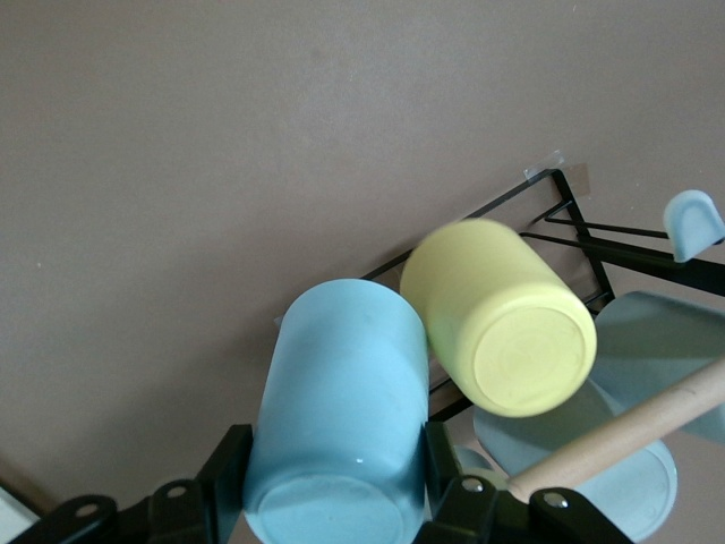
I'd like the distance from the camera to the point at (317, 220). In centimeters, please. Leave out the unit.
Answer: 30.6
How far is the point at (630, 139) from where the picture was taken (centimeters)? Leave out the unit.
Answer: 32.5
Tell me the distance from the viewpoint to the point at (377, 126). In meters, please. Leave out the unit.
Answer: 0.298
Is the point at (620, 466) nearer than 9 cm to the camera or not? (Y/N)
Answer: N
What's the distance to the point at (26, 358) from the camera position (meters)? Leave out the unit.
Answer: 0.298
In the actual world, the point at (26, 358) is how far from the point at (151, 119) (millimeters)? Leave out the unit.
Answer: 184
